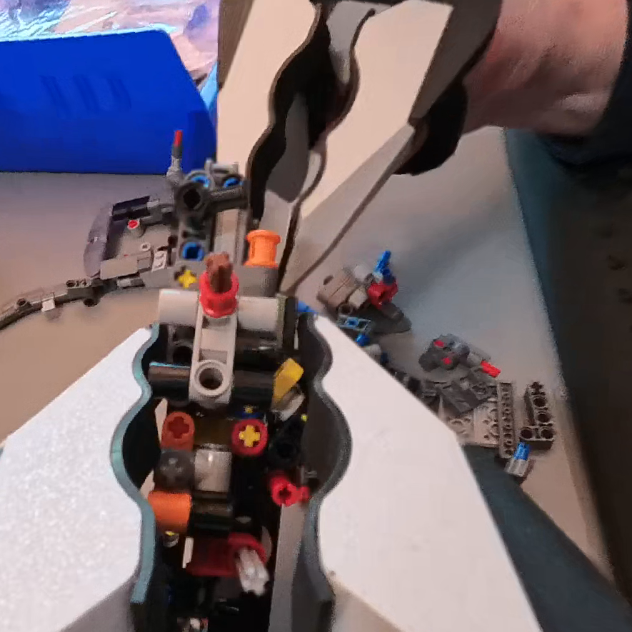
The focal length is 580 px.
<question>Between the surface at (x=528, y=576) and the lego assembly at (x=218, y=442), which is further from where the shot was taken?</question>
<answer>The lego assembly at (x=218, y=442)</answer>
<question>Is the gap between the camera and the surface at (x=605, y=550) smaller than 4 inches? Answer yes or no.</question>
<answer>No</answer>
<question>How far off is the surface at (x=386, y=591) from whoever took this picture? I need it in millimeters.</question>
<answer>About 68 millimeters</answer>
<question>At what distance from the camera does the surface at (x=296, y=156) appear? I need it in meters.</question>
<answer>About 0.238 meters</answer>
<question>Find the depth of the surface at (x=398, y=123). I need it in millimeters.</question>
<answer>About 192 millimeters</answer>
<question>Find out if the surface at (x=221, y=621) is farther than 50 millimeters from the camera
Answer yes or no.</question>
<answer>Yes</answer>
